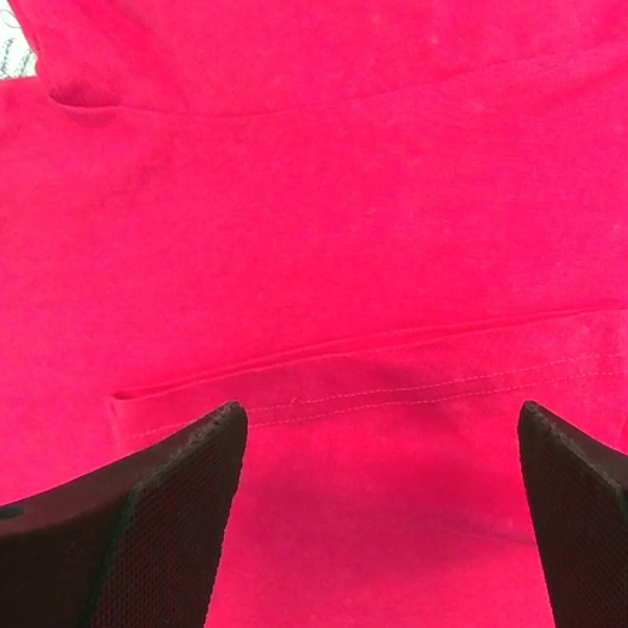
From the viewpoint of this photo, the crimson-pink t-shirt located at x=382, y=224 is 197 mm away.
